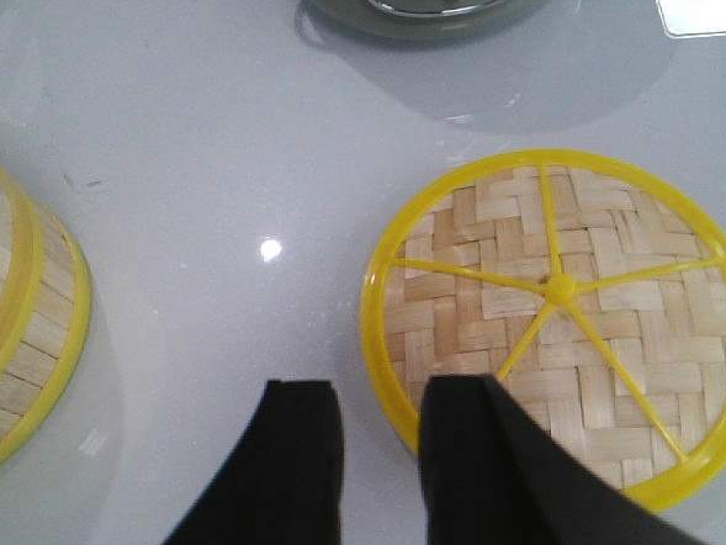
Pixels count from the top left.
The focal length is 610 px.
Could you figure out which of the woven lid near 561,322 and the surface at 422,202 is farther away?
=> the surface at 422,202
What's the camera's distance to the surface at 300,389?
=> roughly 10.1 cm
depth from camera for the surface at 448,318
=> roughly 33.6 cm
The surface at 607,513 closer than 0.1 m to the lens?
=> yes
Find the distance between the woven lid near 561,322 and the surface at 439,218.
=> roughly 9.9 cm
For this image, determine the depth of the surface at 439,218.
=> roughly 37.3 cm
